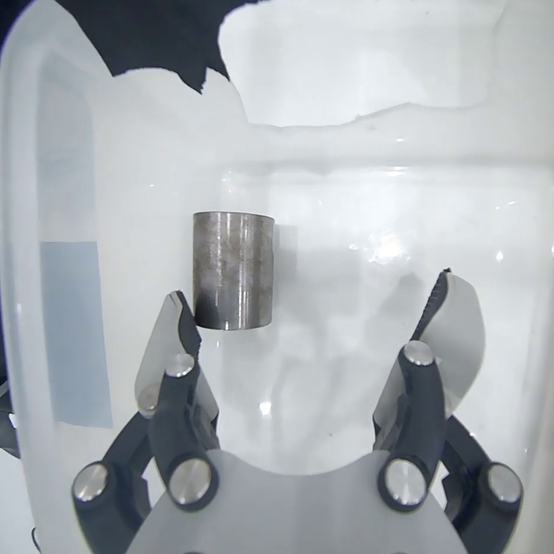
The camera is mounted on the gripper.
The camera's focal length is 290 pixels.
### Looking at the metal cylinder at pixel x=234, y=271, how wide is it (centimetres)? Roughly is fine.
3 cm

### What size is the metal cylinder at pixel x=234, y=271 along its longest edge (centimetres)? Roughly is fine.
5 cm

